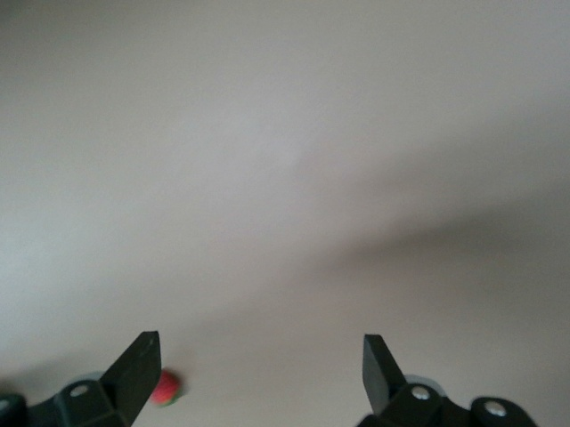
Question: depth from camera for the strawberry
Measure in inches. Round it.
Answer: Roughly 16 in

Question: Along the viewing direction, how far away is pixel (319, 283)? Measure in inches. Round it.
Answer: Roughly 13 in

